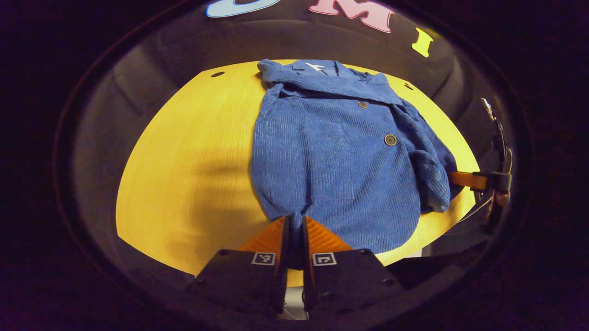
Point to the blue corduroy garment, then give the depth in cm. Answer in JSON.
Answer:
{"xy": [331, 156], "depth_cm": 15.8}

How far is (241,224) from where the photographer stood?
13.3cm

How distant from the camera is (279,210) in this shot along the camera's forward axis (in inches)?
5.21

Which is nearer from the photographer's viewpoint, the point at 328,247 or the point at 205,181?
the point at 328,247

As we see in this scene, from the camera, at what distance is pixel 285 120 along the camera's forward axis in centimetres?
19.1

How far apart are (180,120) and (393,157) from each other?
380mm

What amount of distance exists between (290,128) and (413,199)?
189 mm

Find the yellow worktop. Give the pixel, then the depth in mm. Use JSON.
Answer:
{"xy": [184, 174], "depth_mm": 158}

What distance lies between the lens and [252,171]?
0.505ft

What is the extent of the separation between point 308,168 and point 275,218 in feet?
0.22

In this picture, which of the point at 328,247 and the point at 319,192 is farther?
the point at 319,192

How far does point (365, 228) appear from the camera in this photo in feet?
0.40

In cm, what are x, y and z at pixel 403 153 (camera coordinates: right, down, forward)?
(15.2, -2.5, 16.1)

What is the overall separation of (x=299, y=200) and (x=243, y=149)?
0.10 metres

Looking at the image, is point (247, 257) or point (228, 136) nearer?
point (247, 257)

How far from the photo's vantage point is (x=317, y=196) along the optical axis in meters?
0.14

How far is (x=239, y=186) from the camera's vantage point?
0.15 meters

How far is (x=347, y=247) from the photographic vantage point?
0.255ft

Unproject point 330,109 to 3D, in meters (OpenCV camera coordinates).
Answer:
(0.055, -0.104, 0.202)
